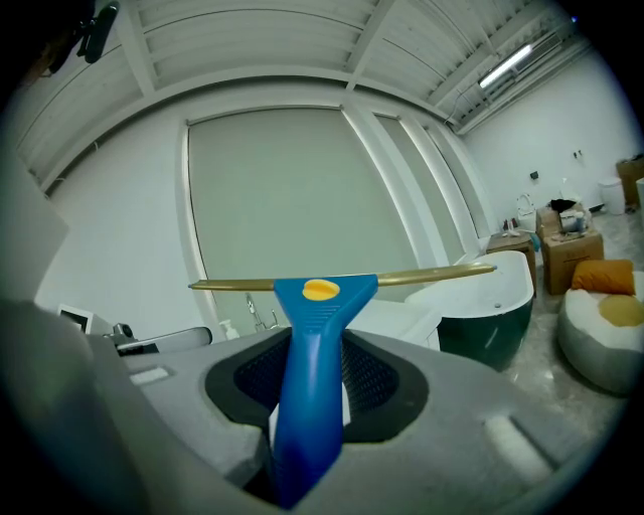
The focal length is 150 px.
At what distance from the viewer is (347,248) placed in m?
1.033

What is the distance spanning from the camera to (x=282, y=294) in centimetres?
12.0

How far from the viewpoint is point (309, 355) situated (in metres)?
0.078

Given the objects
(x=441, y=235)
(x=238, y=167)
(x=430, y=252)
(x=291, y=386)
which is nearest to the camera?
(x=291, y=386)

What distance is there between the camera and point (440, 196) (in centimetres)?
149.9

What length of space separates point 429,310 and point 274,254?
0.801 metres

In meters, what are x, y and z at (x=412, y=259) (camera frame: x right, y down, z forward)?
(0.781, 0.019, 1.205)

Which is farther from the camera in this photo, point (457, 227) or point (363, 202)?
point (457, 227)

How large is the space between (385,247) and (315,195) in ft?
2.169

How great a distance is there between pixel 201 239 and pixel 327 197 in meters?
0.868

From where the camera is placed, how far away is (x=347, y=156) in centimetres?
117.2

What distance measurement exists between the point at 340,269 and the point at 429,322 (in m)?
0.666

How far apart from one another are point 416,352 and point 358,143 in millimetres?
1669

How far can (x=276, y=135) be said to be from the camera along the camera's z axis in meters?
1.010

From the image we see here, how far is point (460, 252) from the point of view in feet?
4.864

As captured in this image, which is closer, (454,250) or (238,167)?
(238,167)

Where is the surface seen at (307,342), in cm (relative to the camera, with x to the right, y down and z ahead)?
(-0.8, 5.1, 8.3)

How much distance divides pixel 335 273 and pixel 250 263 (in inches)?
20.83

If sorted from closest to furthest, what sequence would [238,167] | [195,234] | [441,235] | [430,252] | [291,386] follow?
1. [291,386]
2. [195,234]
3. [238,167]
4. [430,252]
5. [441,235]

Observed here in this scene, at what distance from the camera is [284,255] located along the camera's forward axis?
2.951ft

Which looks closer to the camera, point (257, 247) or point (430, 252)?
point (257, 247)

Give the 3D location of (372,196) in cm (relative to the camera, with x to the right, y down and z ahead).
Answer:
(42.2, -49.7, 117.4)

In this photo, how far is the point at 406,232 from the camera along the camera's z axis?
1.226 metres
